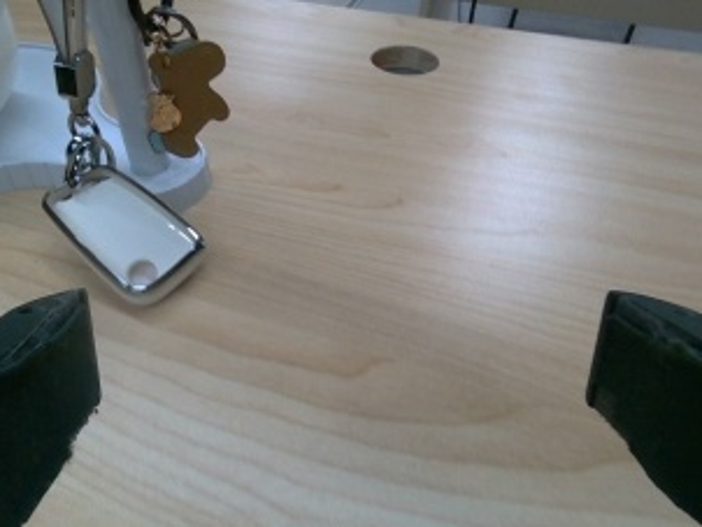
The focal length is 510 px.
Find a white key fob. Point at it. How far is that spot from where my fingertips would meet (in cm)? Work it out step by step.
Where the fingertips would meet: pixel (341, 307), depth ≈ 11.2 cm
White key fob: pixel (135, 240), depth ≈ 21.0 cm
Forward = object depth - fingertip depth = 21.0 - 11.2 = 9.8 cm
Right of the fingertips ≈ -7.7 cm
Down from the fingertips ≈ -2.2 cm
Distance = √(forward² + right² + down²) = √(9.8² + (-7.7)² + (-2.2)²) = 12.7 cm
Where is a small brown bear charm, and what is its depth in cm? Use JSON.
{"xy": [184, 66], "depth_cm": 22.1}
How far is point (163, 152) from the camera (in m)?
0.248
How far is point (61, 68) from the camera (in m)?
0.187
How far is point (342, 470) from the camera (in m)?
0.165
